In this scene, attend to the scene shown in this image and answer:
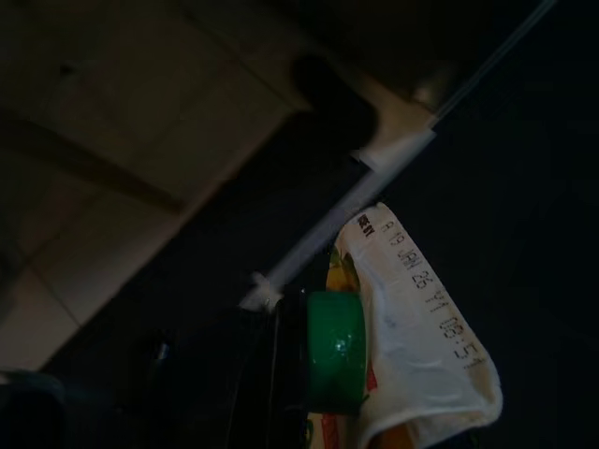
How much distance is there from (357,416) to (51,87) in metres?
1.003

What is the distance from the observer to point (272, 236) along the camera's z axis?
65.4cm

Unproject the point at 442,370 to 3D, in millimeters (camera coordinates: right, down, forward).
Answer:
(25, 27, 68)

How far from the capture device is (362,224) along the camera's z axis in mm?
104

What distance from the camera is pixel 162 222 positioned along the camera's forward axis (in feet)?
2.260

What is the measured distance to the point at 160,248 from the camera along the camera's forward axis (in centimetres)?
67.9

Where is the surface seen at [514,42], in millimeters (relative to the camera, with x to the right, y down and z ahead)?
(380, -315, 670)

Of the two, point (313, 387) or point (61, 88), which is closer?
point (313, 387)

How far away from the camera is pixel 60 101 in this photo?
2.720 ft

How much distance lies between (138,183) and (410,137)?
45.9 cm

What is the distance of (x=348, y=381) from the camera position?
0.076 meters

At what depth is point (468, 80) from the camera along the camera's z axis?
0.665 meters

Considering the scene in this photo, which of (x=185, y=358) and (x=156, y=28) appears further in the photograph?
(x=156, y=28)

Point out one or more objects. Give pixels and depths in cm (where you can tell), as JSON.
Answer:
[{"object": "carton", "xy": [413, 328], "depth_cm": 7.5}, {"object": "green cap", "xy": [333, 350], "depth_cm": 7.7}, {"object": "dark blue mat", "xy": [524, 139]}]

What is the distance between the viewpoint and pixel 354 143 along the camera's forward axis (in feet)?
2.187

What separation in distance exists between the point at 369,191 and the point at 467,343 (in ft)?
1.932

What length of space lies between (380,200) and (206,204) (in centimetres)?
30.7

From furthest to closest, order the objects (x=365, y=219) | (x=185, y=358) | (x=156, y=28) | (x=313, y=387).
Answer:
1. (x=156, y=28)
2. (x=185, y=358)
3. (x=365, y=219)
4. (x=313, y=387)
